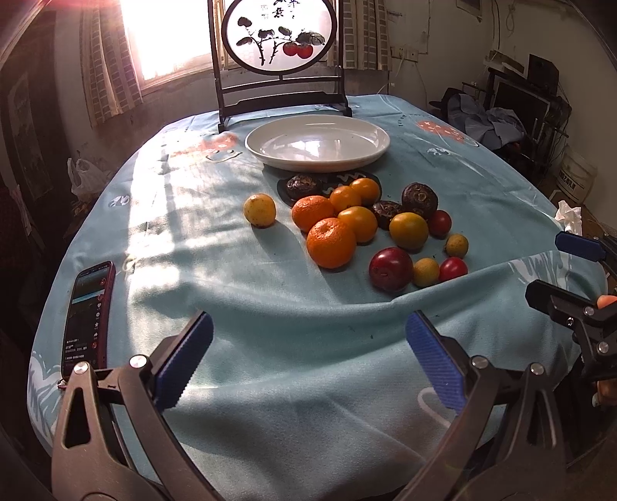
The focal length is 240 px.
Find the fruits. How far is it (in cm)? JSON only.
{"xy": [360, 227], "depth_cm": 23.1}
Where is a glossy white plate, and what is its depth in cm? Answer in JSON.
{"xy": [316, 143], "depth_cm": 42.3}
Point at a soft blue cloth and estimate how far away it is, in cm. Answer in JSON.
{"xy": [269, 347], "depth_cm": 17.0}
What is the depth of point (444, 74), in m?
1.05
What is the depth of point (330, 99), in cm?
59.6
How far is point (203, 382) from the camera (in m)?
0.15
